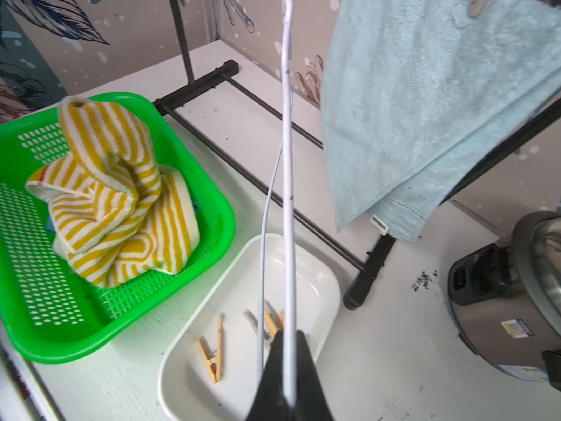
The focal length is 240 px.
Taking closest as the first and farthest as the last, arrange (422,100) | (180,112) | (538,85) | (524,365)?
(538,85) → (422,100) → (524,365) → (180,112)

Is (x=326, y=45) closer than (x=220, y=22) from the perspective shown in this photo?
Yes

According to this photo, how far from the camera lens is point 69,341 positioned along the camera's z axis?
0.948 ft

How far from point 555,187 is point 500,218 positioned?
11.1 centimetres

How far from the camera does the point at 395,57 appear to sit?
10.37 inches

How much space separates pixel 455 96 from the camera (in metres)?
0.199

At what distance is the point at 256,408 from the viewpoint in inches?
2.42

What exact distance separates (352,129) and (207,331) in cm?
36.6

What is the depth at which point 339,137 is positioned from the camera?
40.6 cm

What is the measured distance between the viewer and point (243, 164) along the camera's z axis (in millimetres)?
526

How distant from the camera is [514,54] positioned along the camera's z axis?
0.492 ft

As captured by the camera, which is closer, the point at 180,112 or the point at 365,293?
the point at 365,293

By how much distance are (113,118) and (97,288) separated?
0.238 meters

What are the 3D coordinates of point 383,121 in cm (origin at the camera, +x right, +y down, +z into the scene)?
(13.6, -11.0, 30.6)

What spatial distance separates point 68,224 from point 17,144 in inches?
7.86

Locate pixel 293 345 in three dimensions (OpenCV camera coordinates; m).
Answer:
(0.005, 0.041, 0.077)

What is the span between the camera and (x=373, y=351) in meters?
0.374

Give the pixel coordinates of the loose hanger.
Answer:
(286, 182)
